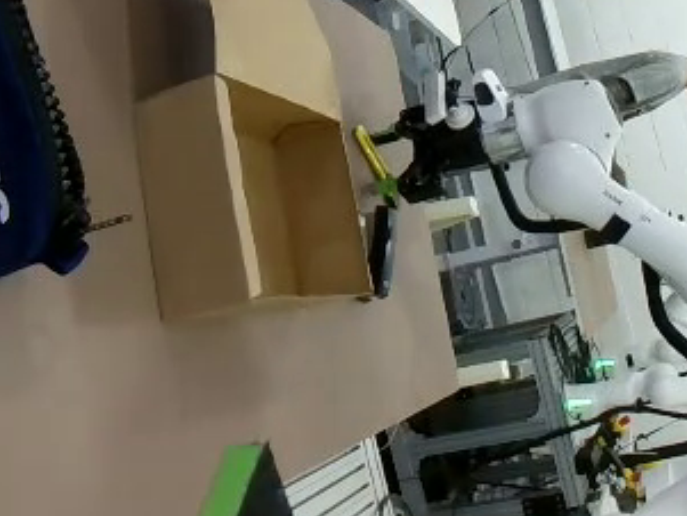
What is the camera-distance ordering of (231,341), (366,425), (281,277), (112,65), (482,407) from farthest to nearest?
(482,407) → (366,425) → (281,277) → (231,341) → (112,65)

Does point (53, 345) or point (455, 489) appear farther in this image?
point (455, 489)

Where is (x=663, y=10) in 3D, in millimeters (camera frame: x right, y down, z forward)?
(1661, -1308, 3996)

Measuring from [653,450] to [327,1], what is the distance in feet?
7.905

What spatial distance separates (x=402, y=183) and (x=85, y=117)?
621mm

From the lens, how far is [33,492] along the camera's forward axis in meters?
0.487

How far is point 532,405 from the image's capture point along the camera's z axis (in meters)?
2.621

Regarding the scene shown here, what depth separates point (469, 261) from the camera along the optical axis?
2940 mm

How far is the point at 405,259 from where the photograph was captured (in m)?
1.196

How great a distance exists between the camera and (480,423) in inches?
105.28

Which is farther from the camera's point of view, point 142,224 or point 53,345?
point 142,224

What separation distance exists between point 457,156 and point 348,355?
327 mm

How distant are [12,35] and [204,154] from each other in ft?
0.811

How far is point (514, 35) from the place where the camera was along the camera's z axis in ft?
13.646

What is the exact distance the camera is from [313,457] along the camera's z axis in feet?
2.695

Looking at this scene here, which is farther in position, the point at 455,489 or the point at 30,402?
the point at 455,489

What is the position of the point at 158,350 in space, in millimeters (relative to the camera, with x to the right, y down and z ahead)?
(-146, 73, 640)

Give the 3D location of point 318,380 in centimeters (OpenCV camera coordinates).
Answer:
(-2.8, 12.9, 87.5)

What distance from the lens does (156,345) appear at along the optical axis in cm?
64.1

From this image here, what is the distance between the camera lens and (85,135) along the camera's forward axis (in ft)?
1.994

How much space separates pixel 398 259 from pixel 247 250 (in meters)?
0.563

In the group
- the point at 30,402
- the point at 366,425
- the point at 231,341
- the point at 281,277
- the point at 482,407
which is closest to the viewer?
the point at 30,402

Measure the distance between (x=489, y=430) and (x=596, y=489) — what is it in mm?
434
